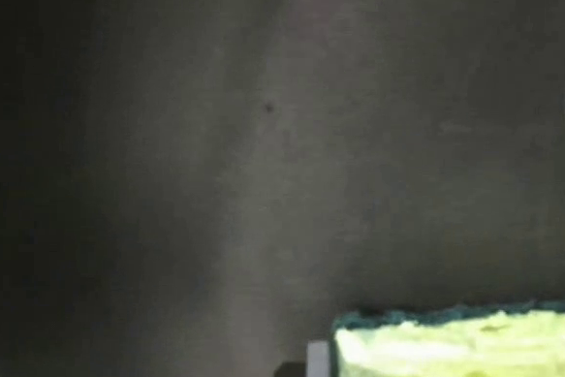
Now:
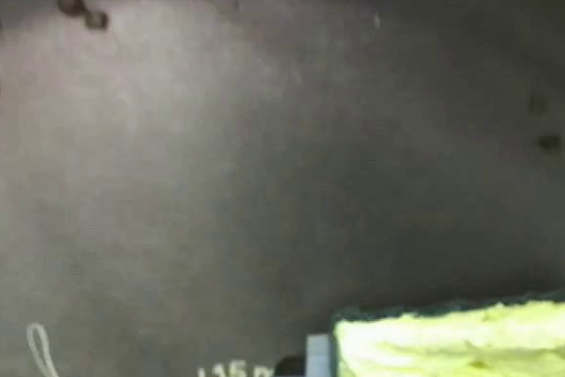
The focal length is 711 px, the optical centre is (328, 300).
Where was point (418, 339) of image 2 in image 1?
moved
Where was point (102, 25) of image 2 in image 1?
out of view
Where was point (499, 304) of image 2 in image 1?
moved
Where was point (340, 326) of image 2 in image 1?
moved
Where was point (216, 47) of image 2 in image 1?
out of view
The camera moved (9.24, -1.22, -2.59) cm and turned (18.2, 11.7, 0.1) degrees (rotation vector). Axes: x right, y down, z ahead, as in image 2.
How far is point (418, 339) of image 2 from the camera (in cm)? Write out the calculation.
In image 1: it moved, so can't triangulate
Depth ~ 15.2 cm
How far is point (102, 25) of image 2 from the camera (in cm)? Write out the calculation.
In image 1: out of view, so can't triangulate
Depth ~ 14.6 cm
